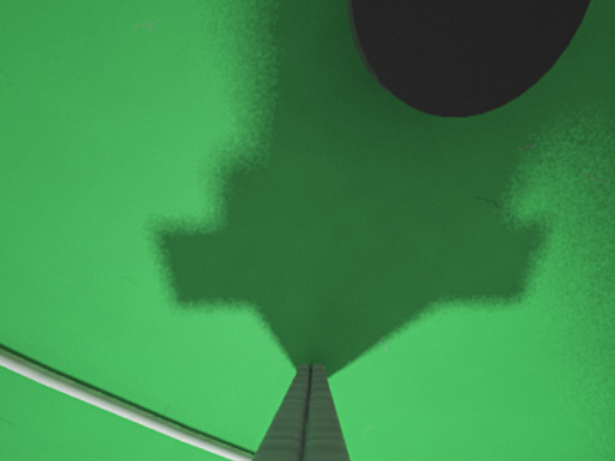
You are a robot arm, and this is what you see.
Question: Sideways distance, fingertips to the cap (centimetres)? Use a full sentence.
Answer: For the fingers to line up with the cap, the hand should shift 3.2 cm to the right.

